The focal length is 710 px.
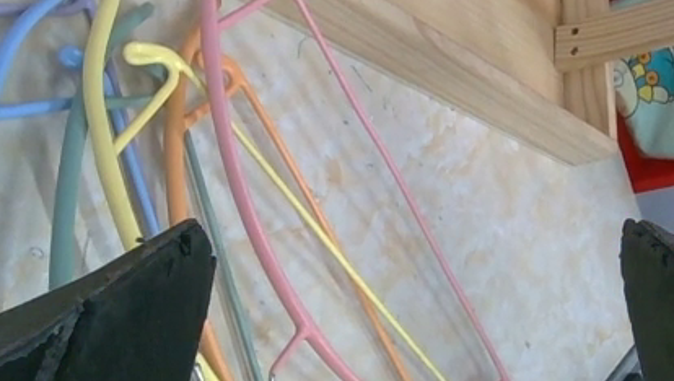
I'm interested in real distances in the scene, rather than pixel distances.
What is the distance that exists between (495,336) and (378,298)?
0.14m

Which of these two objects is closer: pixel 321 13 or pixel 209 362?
pixel 209 362

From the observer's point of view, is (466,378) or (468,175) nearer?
(466,378)

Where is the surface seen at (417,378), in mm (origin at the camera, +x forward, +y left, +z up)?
(482, -56, -127)

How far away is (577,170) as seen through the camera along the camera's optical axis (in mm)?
683

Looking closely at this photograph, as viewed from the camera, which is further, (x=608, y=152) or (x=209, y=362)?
(x=608, y=152)

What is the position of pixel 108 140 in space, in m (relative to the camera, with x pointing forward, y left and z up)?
(0.324, 0.100, 0.023)

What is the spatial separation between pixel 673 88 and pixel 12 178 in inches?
26.09

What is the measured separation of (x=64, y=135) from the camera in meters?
0.33

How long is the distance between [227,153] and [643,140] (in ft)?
1.89

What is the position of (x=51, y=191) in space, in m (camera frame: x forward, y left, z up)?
(0.343, 0.132, 0.000)

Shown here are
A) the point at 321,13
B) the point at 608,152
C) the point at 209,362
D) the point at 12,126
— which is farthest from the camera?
the point at 608,152

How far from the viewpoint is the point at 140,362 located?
0.12 meters

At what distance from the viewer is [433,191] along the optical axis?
1.736 ft

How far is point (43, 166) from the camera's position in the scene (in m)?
0.34

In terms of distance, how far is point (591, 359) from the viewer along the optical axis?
63.9 cm

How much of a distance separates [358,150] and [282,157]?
2.61 inches

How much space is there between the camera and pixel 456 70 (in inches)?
19.86

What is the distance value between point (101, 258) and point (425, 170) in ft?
0.83

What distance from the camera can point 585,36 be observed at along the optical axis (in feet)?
2.19

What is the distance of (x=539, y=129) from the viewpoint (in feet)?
1.95

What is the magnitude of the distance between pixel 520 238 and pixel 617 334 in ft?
0.60

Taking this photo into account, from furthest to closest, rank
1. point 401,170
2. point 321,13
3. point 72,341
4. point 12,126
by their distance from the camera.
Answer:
point 401,170 > point 321,13 > point 12,126 > point 72,341
